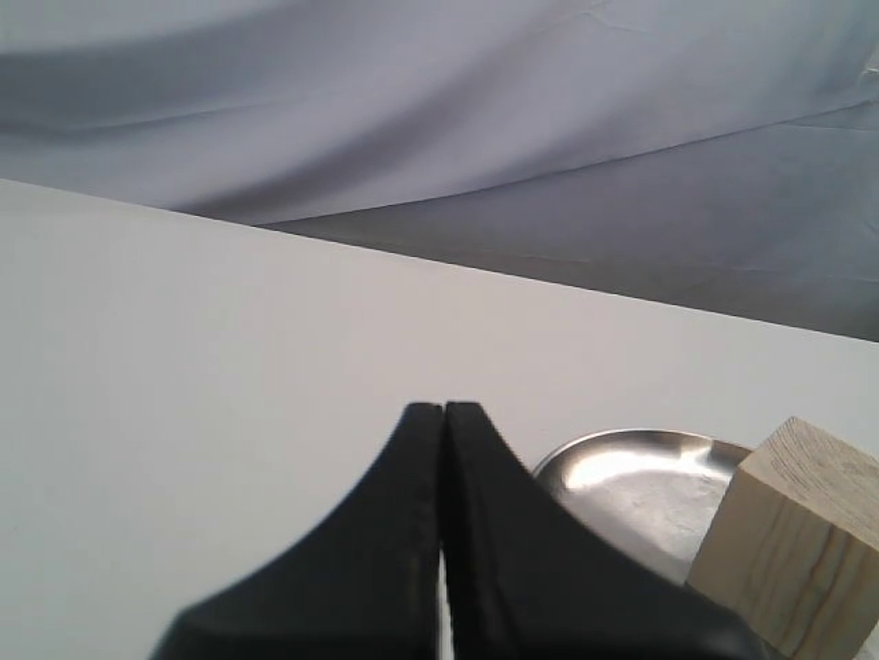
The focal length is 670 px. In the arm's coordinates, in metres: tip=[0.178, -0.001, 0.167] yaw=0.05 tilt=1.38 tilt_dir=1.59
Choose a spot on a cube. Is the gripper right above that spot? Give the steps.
Cube: pixel (795, 538)
Spot straight below the gripper: below the picture
Offset right in the picture ≈ 0.180 m
Offset up in the picture ≈ 0.114 m
Picture right, in the arm's axes = (cos(yaw), sin(yaw)) = (cos(0.05), sin(0.05)) = (0.999, 0.050)
Picture up, in the arm's axes = (-sin(yaw), cos(yaw)) = (-0.050, 0.999)
Move = offset right × picture right + offset up × picture up = 0.180 × (0.999, 0.050) + 0.114 × (-0.050, 0.999) = (0.174, 0.123) m
New position = tip + move = (0.178, -0.001) + (0.174, 0.123) = (0.352, 0.122) m
Length of the move = √(0.174² + 0.123²) = 0.213 m
Lined up (within 0.02 m)? 0.213 ≥ 0.02, so no
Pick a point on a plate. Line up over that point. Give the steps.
Plate: pixel (625, 481)
Spot straight below the gripper: below the picture
Offset right in the picture ≈ 0.147 m
Offset up in the picture ≈ 0.204 m
Picture right, in the arm's axes = (cos(yaw), sin(yaw)) = (cos(0.05), sin(0.05)) = (0.999, 0.050)
Picture up, in the arm's axes = (-sin(yaw), cos(yaw)) = (-0.050, 0.999)
Move = offset right × picture right + offset up × picture up = 0.147 × (0.999, 0.050) + 0.204 × (-0.050, 0.999) = (0.137, 0.211) m
New position = tip + move = (0.178, -0.001) + (0.137, 0.211) = (0.315, 0.210) m
Length of the move = √(0.137² + 0.211²) = 0.252 m
Already lined up (within 0.02 m)? 0.252 ≥ 0.02, so no
